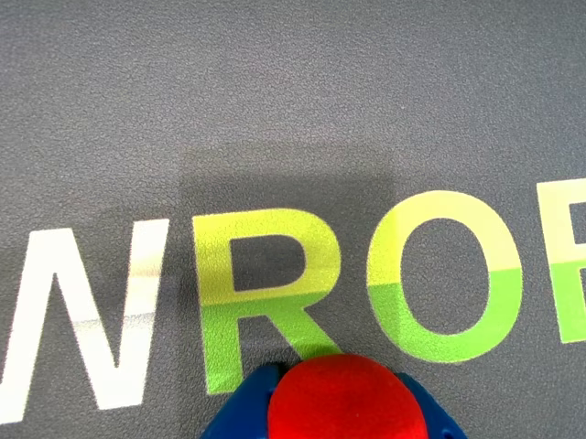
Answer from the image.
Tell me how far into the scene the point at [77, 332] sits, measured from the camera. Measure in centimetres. Approx. 10.6 cm
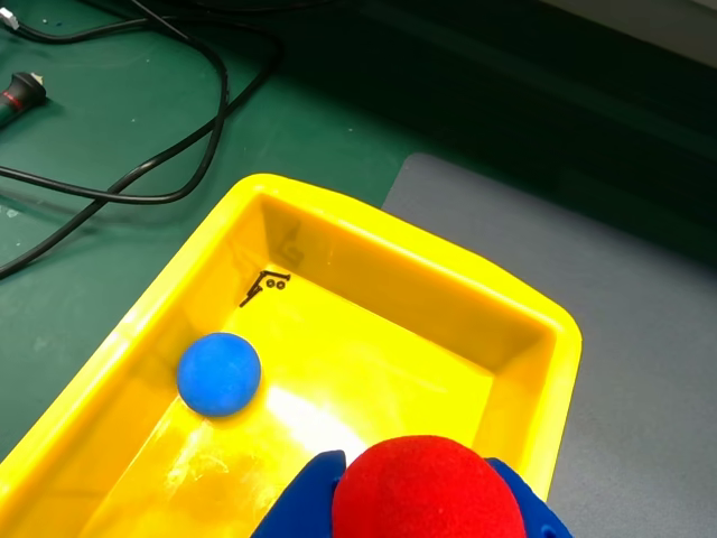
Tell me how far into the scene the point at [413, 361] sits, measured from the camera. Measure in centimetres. Approx. 20.8 cm
